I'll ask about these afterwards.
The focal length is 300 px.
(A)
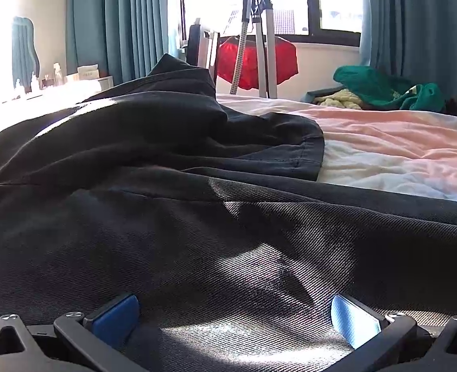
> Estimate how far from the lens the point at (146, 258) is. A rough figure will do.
The camera sees the point at (146, 258) at a depth of 0.17 m.
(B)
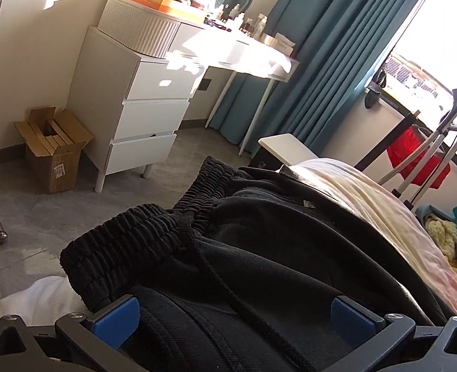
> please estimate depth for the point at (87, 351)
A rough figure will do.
The point at (87, 351) has a depth from the camera of 0.07 m.
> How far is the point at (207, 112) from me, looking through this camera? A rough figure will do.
The camera sees the point at (207, 112) at a depth of 2.16 m.
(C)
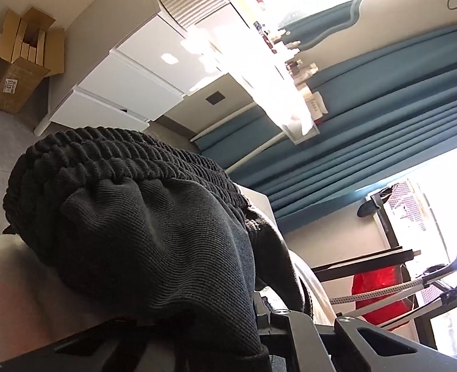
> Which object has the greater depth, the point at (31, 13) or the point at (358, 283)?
Of the point at (31, 13) and the point at (358, 283), the camera is farther from the point at (358, 283).
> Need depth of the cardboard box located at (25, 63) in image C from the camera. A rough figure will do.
The camera depth at the cardboard box located at (25, 63) in image C is 0.70 m.
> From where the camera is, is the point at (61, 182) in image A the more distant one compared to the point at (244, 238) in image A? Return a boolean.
true
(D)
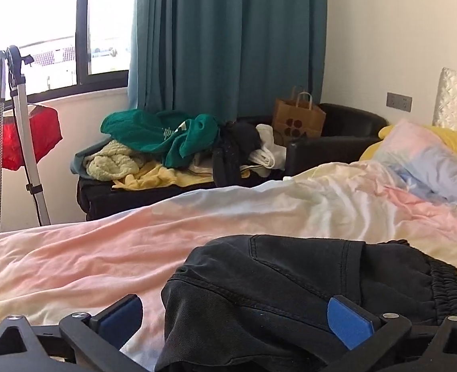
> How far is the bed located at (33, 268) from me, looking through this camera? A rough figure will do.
The bed located at (33, 268) lies at roughly 0.41 m from the camera.
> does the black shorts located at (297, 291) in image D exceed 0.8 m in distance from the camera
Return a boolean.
false
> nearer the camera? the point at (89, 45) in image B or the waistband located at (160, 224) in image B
Of the point at (89, 45) in image B and the waistband located at (160, 224) in image B, the camera is closer to the waistband located at (160, 224) in image B.
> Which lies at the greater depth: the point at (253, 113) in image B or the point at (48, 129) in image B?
Comparing the point at (48, 129) in image B and the point at (253, 113) in image B, the more distant object is the point at (253, 113) in image B.
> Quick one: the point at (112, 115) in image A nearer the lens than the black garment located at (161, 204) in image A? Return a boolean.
false
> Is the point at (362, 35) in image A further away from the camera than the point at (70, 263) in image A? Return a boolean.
true
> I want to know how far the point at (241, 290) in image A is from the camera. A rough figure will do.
Relative to the camera, the point at (241, 290) in image A sits at a depth of 0.15 m.
